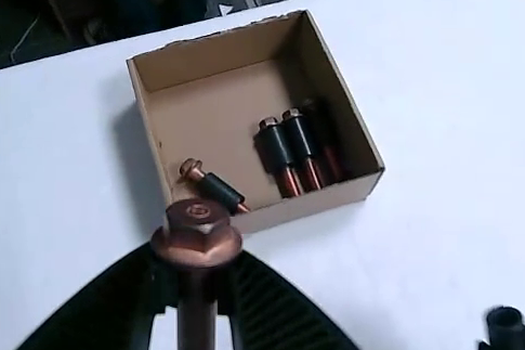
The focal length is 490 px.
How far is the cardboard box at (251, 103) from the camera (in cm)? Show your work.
Real size ≈ 16.0 cm
Endpoints: (231, 31), (285, 222)
Size in pixels = √((285 - 231)² + (222 - 31)²) = 198 px
Depth = focal length × real size / size in pixels = 490 × 16.0 / 198 = 39.6 cm
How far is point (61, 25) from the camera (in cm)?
133.0
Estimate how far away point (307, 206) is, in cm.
35.5
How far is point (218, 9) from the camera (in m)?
1.38
